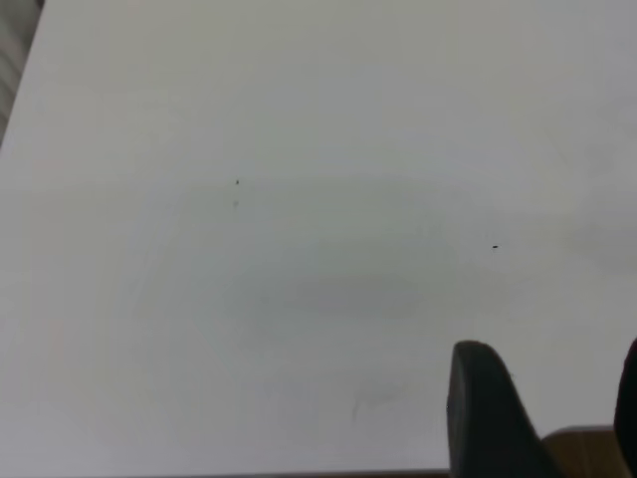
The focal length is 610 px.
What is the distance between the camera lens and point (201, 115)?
54.1 centimetres

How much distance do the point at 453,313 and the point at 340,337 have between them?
0.275 ft

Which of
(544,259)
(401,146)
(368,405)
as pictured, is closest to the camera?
(368,405)

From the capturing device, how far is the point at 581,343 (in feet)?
1.413

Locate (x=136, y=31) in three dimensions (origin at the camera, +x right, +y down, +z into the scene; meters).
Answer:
(-0.181, -0.206, 0.590)

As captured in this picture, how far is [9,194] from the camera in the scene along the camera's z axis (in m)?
0.516

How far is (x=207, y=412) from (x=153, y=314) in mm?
87

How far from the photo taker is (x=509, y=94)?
0.530m

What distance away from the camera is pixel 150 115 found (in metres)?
0.544

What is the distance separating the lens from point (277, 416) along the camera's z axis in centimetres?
42.0

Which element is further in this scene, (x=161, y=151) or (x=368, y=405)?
(x=161, y=151)

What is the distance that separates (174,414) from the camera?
425 millimetres

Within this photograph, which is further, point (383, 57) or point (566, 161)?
point (383, 57)

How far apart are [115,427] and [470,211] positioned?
1.004ft

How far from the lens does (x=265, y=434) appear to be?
41.6 cm

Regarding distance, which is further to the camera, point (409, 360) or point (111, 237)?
point (111, 237)

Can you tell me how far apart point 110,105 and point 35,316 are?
202 millimetres

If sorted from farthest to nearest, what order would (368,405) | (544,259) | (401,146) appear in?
1. (401,146)
2. (544,259)
3. (368,405)

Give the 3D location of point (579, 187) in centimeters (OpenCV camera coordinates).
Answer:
(20.1, -4.6, 48.5)

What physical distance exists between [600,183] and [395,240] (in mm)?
169

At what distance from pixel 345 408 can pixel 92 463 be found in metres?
0.175

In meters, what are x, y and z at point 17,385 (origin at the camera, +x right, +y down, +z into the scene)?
(-0.221, 0.100, 0.442)

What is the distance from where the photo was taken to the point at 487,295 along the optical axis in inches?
17.72
